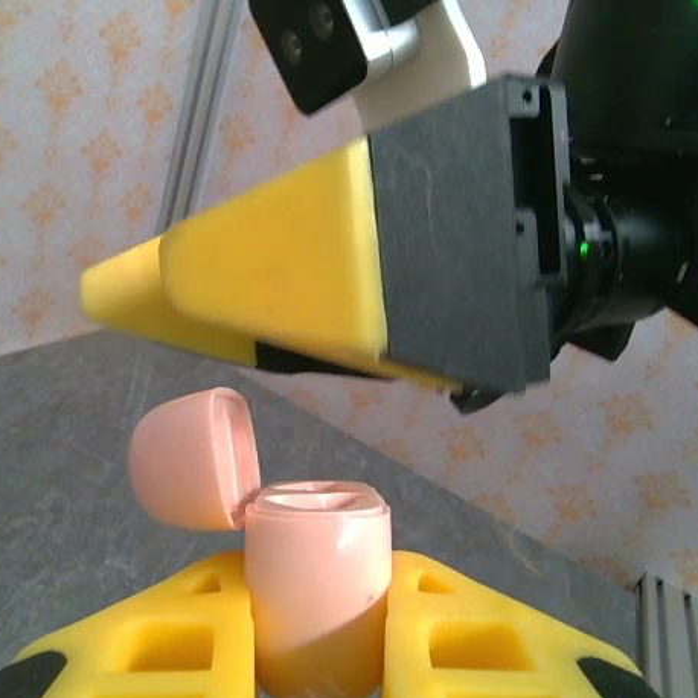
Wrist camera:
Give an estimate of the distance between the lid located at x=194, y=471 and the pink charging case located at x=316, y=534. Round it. about 2 cm
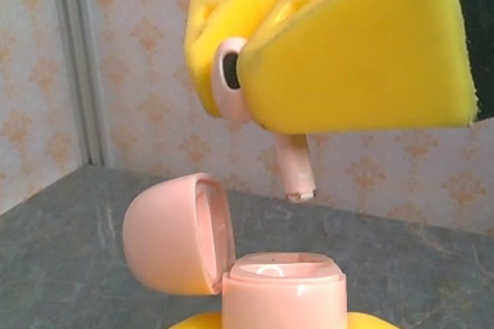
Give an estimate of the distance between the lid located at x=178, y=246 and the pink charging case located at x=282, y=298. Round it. about 2 cm
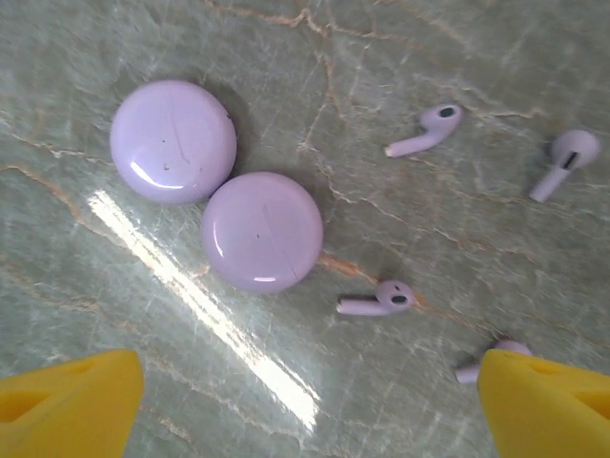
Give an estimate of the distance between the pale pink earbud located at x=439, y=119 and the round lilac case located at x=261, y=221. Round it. about 8 cm
